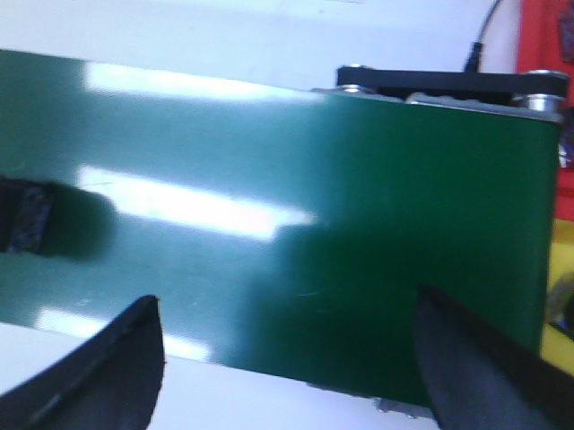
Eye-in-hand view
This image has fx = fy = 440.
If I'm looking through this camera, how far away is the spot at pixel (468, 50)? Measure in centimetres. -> 30.1 centimetres.
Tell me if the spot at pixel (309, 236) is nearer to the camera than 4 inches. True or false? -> False.
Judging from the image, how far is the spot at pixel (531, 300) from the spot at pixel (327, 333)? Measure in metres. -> 0.100 metres.
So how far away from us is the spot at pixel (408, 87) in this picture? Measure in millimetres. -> 243 millimetres.
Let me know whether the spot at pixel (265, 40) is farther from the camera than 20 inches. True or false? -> False.
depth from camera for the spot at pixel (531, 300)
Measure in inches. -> 8.6 inches.
